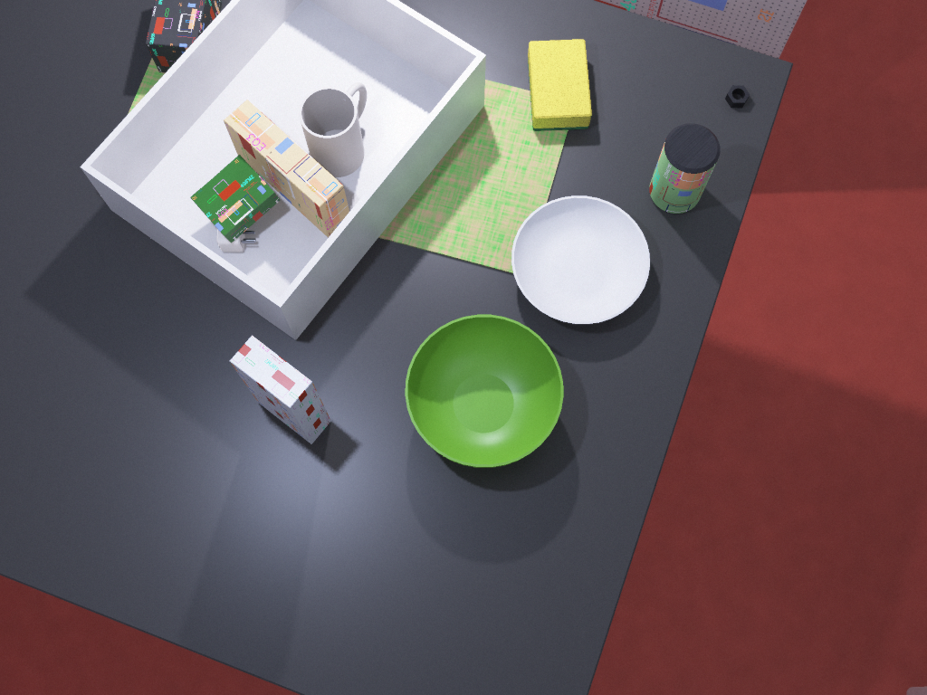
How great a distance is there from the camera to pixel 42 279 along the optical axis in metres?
1.395

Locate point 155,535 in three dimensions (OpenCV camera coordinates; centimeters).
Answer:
(-35.9, 21.9, 129.8)

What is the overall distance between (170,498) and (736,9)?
3.971 feet

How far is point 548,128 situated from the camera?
1.449m

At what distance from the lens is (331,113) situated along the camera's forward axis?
1.407m

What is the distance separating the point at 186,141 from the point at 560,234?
50.0 cm

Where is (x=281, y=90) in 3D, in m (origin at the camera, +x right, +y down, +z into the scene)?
(-0.241, -0.340, 1.469)

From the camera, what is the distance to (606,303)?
53.92 inches

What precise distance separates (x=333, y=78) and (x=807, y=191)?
1342 millimetres

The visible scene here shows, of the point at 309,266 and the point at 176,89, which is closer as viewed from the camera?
the point at 309,266

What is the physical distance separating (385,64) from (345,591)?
68.8 cm

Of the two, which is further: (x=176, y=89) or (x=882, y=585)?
(x=882, y=585)

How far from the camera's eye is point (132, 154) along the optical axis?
4.499 ft

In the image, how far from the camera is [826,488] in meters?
2.244

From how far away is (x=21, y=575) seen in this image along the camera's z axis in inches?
50.55

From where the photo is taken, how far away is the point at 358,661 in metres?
1.255

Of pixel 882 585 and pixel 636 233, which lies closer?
pixel 636 233
